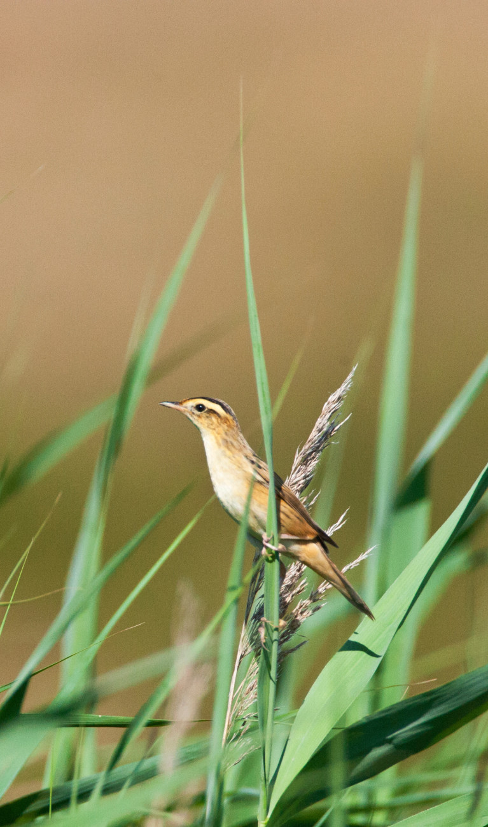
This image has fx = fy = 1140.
<question>what's the real distance the green grass blade at column 270, row 528 to the long grass blade at column 104, row 476
I need it in m.</question>
<answer>Best guess: 0.064 meters.</answer>
<question>Sanity check: how long is the bird at column 256, row 474 really? I need it in m.</question>
<answer>Somewhere around 0.136 meters.</answer>
<question>At what distance from the camera does the green grass blade at column 270, row 528 appear? I need it in m.</question>
<answer>0.424 meters from the camera.</answer>
<question>Out of the long grass blade at column 104, row 476 and the bird at column 256, row 474, which is closer in?</question>
<answer>Pretty sure it's the long grass blade.</answer>
